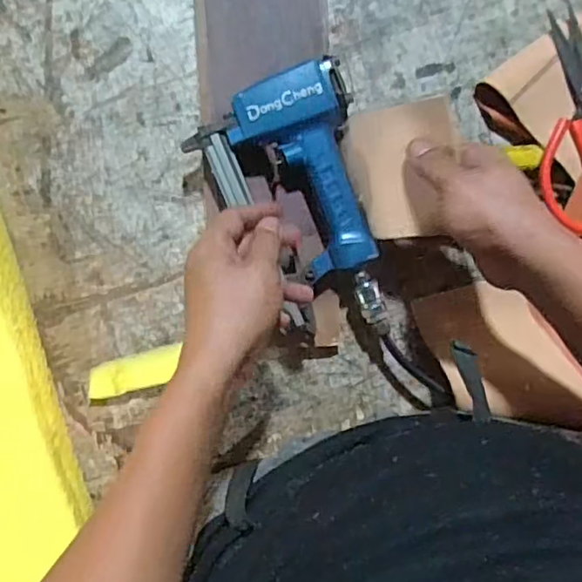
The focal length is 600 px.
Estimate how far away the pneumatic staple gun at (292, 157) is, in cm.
51.2
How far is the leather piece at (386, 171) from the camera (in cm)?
46.9
